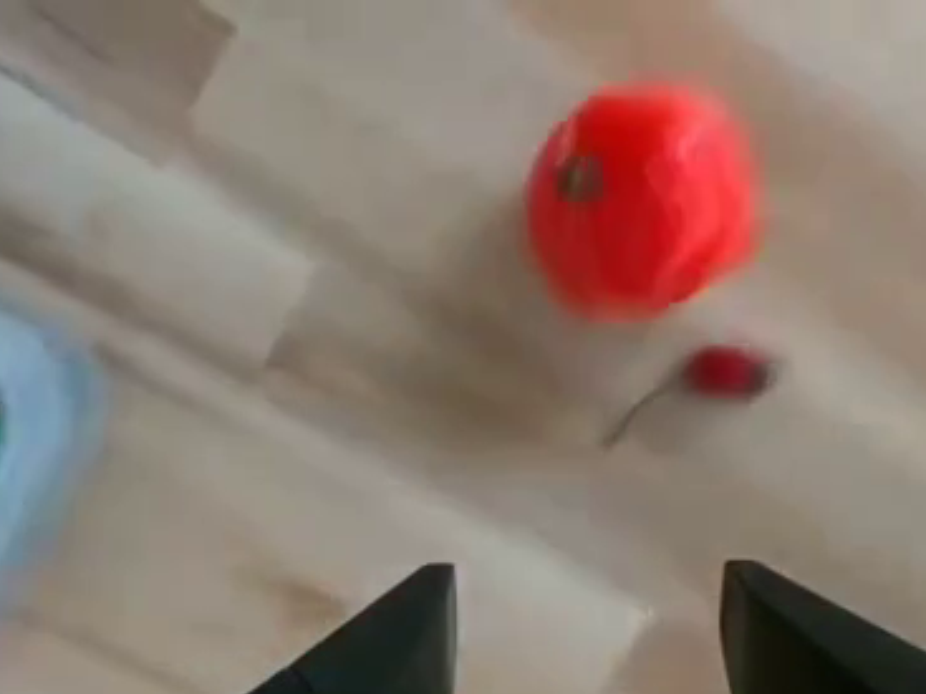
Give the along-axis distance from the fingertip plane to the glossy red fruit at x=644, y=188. Close to 10.7 cm.
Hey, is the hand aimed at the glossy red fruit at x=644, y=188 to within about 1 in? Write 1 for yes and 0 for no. 0
